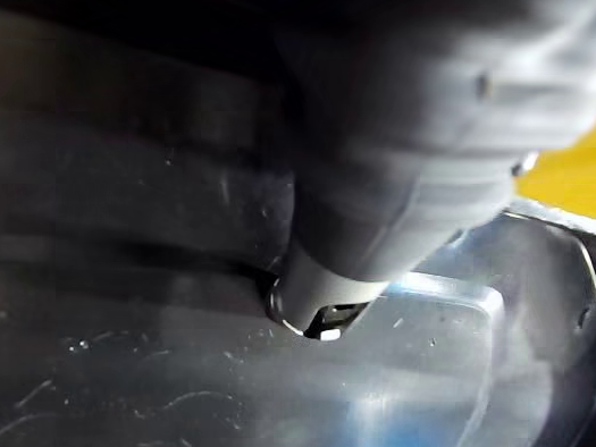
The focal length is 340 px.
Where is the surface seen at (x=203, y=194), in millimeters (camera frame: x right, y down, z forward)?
(-28, -8, 100)

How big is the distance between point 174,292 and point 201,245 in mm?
18

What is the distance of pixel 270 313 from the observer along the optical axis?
10.9 cm

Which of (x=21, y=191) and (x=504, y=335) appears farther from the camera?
(x=504, y=335)

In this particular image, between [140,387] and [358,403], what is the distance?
0.078 metres

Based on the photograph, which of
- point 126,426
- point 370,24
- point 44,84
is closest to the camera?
point 370,24

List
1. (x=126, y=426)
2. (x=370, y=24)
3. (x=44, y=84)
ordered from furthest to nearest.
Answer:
(x=126, y=426), (x=44, y=84), (x=370, y=24)

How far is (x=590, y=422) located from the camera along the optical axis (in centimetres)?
15.9

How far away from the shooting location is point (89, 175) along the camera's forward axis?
9.2 cm

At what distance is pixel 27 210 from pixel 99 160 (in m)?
0.024

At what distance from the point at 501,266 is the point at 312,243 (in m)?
0.093

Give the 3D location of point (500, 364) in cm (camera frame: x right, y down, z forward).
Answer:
(8.3, 5.8, 14.1)

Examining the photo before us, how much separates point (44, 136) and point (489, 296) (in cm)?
15.4

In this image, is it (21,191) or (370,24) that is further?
(21,191)

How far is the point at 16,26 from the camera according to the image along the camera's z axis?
7.9 cm

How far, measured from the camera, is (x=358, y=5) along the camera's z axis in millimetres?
46

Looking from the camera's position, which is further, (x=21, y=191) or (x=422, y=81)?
(x=21, y=191)

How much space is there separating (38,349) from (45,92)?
0.074 meters

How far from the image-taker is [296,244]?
0.082m

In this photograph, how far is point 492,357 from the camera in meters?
0.138

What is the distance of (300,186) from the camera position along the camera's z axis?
7.0 centimetres

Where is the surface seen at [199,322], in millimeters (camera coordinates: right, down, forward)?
(-32, 32, 107)

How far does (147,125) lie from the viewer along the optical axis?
9.2 cm
